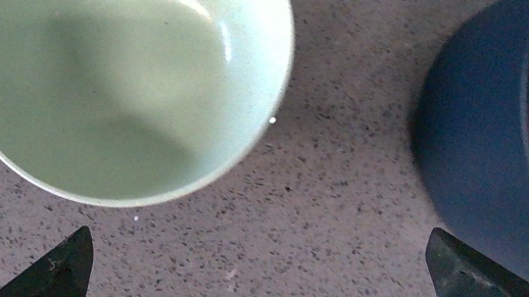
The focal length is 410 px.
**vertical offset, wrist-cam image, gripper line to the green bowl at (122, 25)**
0.7 inches up.

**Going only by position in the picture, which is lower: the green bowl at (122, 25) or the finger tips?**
The finger tips.

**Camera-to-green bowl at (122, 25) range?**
8.3 inches.

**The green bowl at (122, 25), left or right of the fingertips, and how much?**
2.3 inches to the left.

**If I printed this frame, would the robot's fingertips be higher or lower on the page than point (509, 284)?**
Higher.

